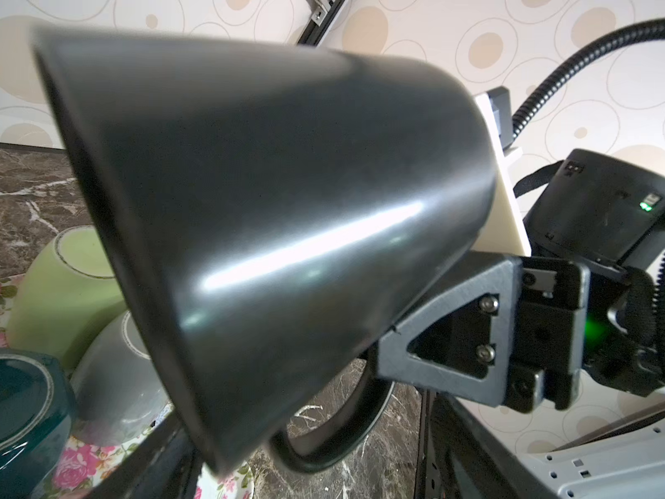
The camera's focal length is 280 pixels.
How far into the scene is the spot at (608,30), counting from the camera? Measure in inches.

I'd say 19 in.

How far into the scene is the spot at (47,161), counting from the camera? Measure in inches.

I'd say 15 in.

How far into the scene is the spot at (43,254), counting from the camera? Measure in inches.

I'd say 8 in.

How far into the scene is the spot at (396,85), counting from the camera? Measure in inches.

I'd say 3 in.

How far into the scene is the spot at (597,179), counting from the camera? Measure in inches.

I'd say 7 in.

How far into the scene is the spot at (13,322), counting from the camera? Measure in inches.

I'd say 9 in.

